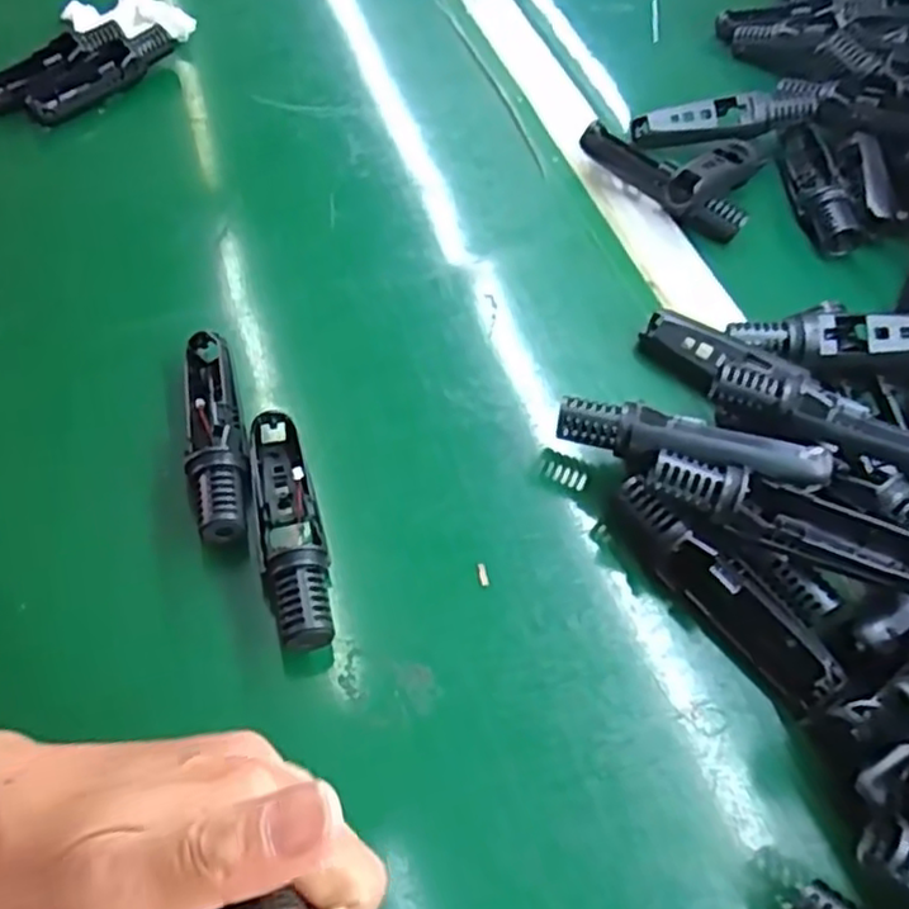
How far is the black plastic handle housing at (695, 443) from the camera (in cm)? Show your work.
Edges: (557, 418), (833, 466)
Real size ≈ 13.4 cm
Size in pixels = √((833 − 557)² + (466 − 418)²) = 280 px
Focal length ≈ 790 px
Depth = focal length × real size / size in pixels = 790 × 13.4 / 280 = 37.8 cm
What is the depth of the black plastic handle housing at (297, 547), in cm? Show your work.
Edges: (278, 410), (305, 655)
Real size ≈ 11.9 cm
Size in pixels = √((305 − 278)² + (655 − 410)²) = 246 px
Depth = focal length × real size / size in pixels = 790 × 11.9 / 246 = 38.2 cm
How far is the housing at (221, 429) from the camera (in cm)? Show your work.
Edges: (209, 331), (222, 552)
Real size ≈ 11.4 cm
Size in pixels = √((222 − 209)² + (552 − 331)²) = 221 px
Depth = focal length × real size / size in pixels = 790 × 11.4 / 221 = 40.8 cm
